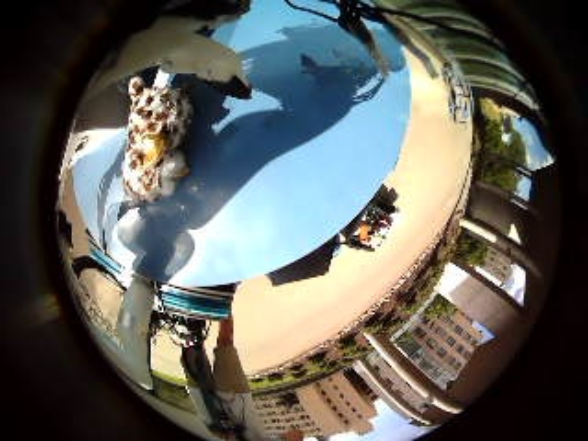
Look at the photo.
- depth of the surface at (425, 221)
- 100.8 in
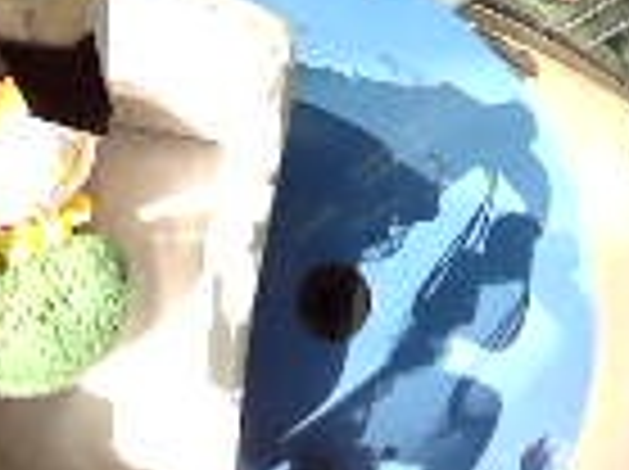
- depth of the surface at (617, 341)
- 73.1 in
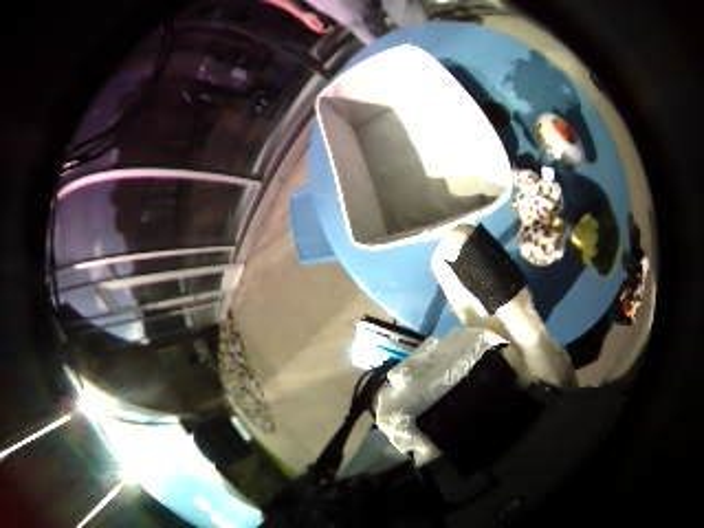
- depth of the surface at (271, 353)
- 93.0 in
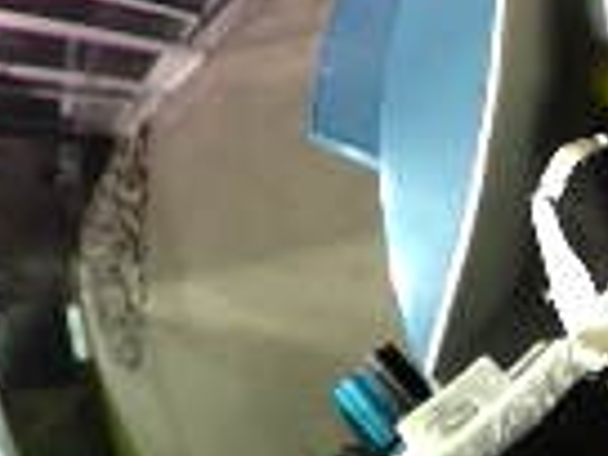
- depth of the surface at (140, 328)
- 200.3 in
